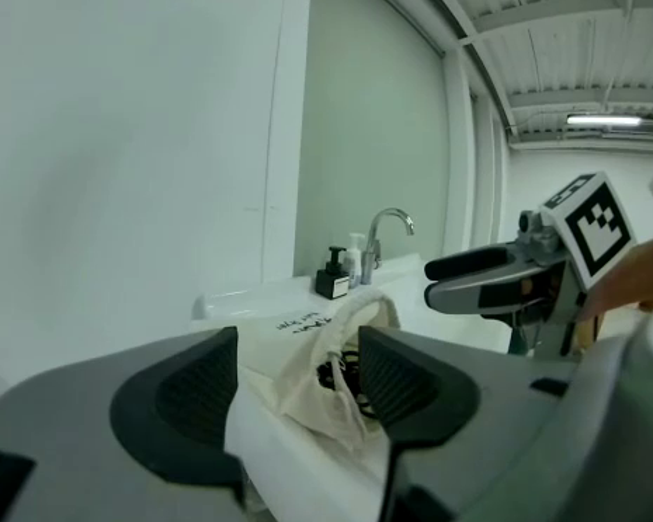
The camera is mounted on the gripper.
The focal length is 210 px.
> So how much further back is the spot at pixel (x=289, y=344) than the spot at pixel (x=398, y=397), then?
0.198 m
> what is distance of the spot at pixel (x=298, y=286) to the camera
0.601 m
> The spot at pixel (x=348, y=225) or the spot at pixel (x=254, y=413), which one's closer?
The spot at pixel (x=254, y=413)
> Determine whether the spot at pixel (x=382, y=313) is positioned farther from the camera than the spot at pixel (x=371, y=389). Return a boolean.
True
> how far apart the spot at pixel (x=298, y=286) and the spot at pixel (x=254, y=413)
0.387 m
